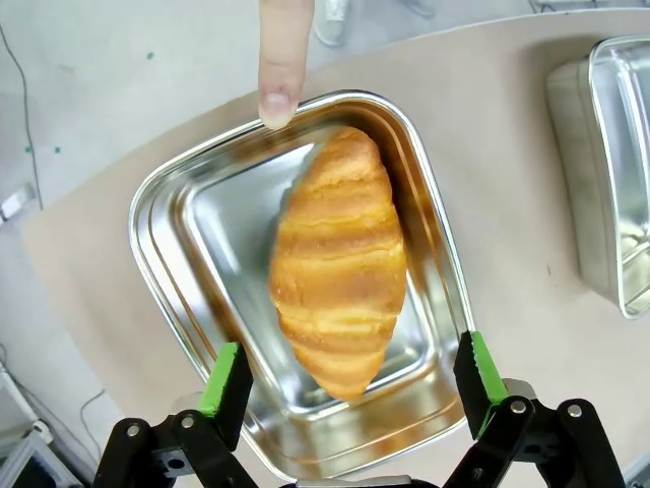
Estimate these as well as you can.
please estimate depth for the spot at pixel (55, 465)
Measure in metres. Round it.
~1.07 meters.
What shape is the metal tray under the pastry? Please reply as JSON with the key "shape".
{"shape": "rectangle with rounded corners"}
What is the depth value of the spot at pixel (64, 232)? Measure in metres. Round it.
~0.18 meters.
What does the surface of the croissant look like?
It is golden brown with ridged bands running across it.
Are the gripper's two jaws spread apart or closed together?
Spread apart
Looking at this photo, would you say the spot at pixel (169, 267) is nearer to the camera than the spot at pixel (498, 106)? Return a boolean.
True
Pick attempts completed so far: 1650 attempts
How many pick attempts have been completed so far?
1650 attempts
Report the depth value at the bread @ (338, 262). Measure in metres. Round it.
~0.16 meters.
